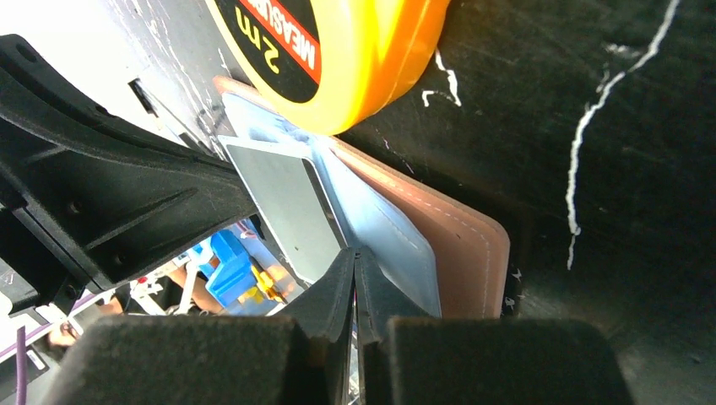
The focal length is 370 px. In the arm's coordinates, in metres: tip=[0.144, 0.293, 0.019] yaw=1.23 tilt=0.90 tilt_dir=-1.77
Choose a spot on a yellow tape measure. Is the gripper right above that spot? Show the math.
Yellow tape measure: at (334, 55)
Where the gripper would land: (369, 241)
Offset right in the picture ≈ 0.013 m (as if seen from straight overhead; perspective puts the point's pixel left of the landing spot)
Offset up in the picture ≈ 0.102 m
Picture right, in the arm's axes = (cos(yaw), sin(yaw)) = (cos(1.23), sin(1.23)) = (0.334, 0.942)
Picture up, in the arm's axes = (-sin(yaw), cos(yaw)) = (-0.942, 0.334)
Move = offset right × picture right + offset up × picture up = 0.013 × (0.334, 0.942) + 0.102 × (-0.942, 0.334) = (-0.092, 0.046) m
New position = tip + move = (0.144, 0.293) + (-0.092, 0.046) = (0.052, 0.339) m
Length of the move = √((-0.092)² + 0.046²) = 0.103 m
Lined up (within 0.02 m)? 0.103 ≥ 0.02, so no
